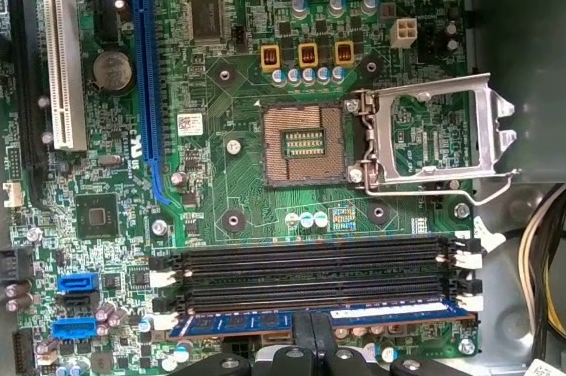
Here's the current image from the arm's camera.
Input: Give an estimate of the distance between the square processor socket at pixel (302, 143) and the green motherboard at pixel (222, 189). Use millimetres.
Output: 47
Input: Does a 100mm opening suffice to grasp the square processor socket across its width? (yes/no)
Output: Yes.
Input: From the camera, how far is the ram in millimetres?
Output: 181
